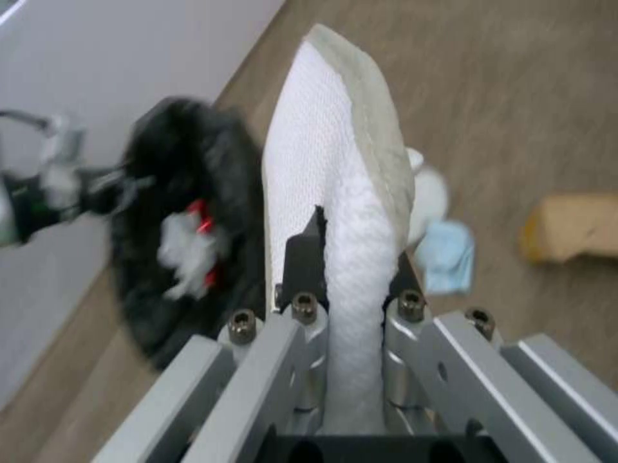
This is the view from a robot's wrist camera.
What depth does the camera see the carpet at <335, 180> at? Say it as you would aloud.

five inches

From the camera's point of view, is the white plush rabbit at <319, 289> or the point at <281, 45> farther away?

no white plush rabbit in this image

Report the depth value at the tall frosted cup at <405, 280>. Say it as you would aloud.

can't see any tall frosted cup

